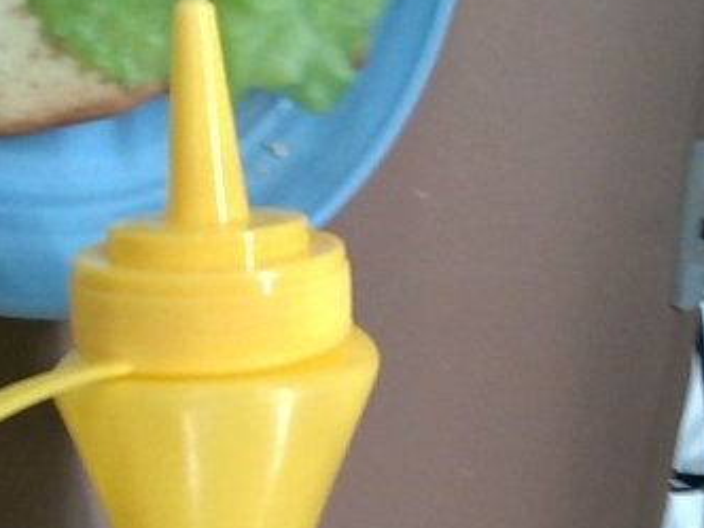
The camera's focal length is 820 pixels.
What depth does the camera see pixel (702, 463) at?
48.1 cm
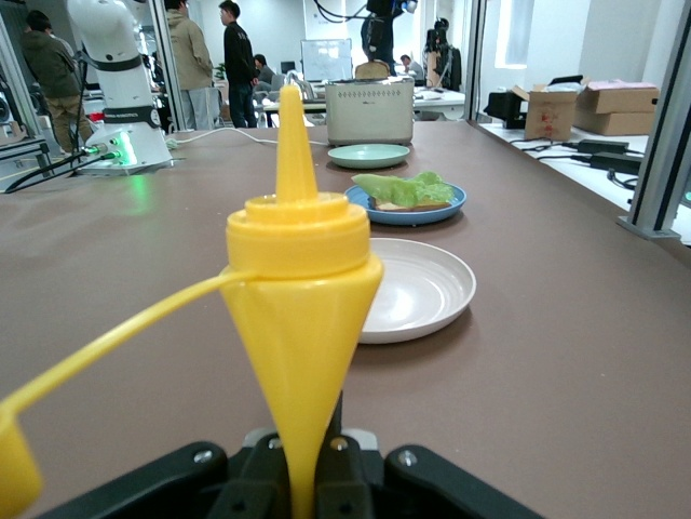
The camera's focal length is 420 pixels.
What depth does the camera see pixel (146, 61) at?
105.3 cm
